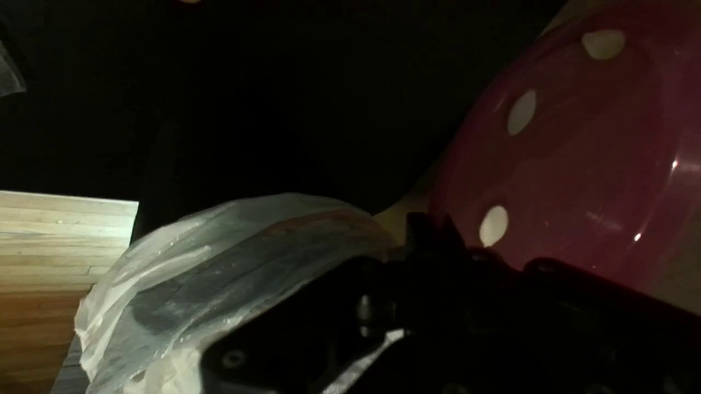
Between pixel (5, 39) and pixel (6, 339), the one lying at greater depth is pixel (6, 339).
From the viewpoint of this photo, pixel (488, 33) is 50 cm away.
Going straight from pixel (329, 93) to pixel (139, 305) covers 32 cm.
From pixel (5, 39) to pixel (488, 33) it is 49 cm.
